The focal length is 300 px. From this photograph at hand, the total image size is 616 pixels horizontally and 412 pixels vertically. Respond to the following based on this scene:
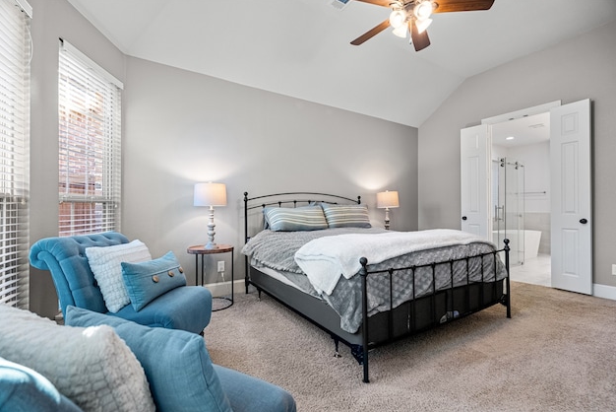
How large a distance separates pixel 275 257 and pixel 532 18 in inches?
154

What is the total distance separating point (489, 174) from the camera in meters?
4.37

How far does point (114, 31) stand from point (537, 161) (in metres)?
7.68

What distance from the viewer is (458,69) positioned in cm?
453

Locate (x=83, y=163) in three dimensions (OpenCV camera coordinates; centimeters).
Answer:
(-192, -37, 259)

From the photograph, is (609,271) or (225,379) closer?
(225,379)

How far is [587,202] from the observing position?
3483 mm

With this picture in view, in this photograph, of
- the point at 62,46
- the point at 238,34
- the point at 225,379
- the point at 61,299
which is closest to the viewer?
the point at 225,379

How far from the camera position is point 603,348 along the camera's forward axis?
2.22 m

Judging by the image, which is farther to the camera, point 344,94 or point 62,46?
point 344,94

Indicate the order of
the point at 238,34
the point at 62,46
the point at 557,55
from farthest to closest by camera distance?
the point at 557,55 → the point at 238,34 → the point at 62,46

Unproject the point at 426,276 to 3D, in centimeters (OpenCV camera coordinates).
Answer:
(84, 50, 215)

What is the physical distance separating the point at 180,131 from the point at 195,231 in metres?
1.12

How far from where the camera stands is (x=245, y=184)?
12.4 feet

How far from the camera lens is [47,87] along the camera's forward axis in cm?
210

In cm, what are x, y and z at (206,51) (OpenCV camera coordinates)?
(-110, -167, 330)

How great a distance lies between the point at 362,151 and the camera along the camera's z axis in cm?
485

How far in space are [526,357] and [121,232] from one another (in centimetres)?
358

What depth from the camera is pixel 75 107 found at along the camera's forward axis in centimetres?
249

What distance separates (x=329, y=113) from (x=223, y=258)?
254cm

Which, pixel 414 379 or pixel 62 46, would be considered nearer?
pixel 414 379

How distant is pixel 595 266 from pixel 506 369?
8.38 ft

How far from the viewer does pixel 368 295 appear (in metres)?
1.89
